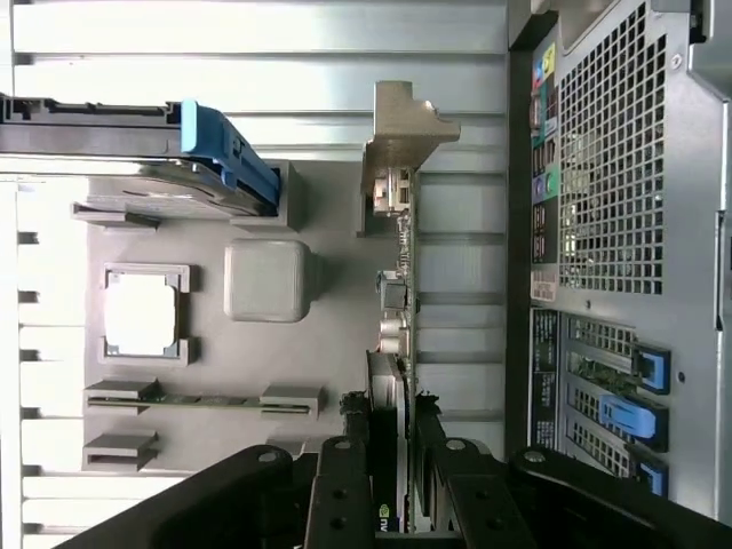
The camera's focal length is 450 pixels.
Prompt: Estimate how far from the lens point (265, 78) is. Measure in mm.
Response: Approx. 302 millimeters

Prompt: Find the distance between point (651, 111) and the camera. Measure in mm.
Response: Approx. 166 millimeters

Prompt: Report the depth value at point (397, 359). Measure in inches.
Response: Approx. 6.0 inches

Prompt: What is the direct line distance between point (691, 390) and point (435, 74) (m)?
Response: Approx. 0.238 meters

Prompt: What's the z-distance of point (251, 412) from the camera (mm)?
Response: Approx. 305 millimeters

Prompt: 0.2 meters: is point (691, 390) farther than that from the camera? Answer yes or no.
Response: No

